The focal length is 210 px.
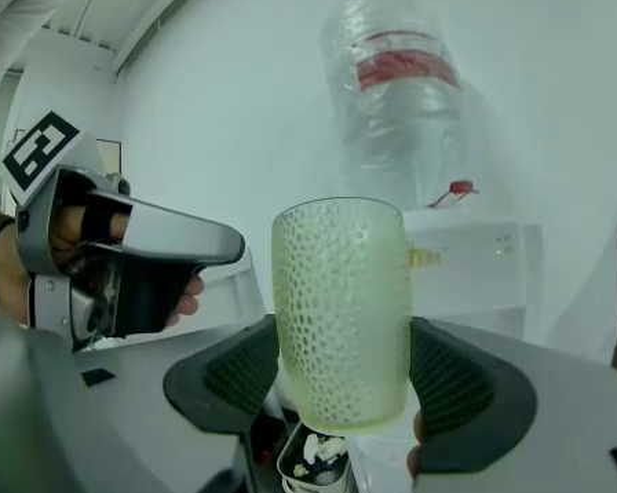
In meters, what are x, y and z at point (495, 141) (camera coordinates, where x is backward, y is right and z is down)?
(-0.336, 0.442, -0.242)

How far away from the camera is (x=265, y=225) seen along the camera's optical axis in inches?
26.56

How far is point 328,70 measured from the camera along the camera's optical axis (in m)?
0.32

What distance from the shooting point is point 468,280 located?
19.0 cm

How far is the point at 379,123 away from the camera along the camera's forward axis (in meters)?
0.25

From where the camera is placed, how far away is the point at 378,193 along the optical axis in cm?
30.5

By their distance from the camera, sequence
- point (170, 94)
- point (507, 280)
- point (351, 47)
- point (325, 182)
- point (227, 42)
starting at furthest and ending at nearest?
1. point (170, 94)
2. point (227, 42)
3. point (325, 182)
4. point (351, 47)
5. point (507, 280)

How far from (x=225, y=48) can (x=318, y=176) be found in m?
0.82

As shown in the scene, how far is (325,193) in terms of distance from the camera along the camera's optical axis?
55.9cm

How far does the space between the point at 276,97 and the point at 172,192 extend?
0.69 metres

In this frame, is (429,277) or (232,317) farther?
(232,317)

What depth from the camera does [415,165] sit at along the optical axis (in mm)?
251

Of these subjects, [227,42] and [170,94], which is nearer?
[227,42]

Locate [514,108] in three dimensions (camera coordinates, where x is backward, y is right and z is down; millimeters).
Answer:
(-290, 501, -329)

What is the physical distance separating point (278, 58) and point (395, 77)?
23.66 inches

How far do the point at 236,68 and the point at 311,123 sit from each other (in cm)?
49.6

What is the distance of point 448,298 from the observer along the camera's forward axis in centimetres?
20.5

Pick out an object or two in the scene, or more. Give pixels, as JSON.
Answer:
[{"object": "pale green dimpled cup", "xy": [340, 310]}]
